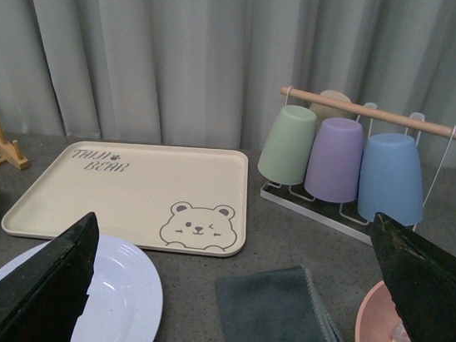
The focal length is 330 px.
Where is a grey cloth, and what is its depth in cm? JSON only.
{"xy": [272, 305], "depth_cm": 38.9}
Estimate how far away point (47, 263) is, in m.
0.076
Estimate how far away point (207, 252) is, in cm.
46.5
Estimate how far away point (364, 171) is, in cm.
44.4
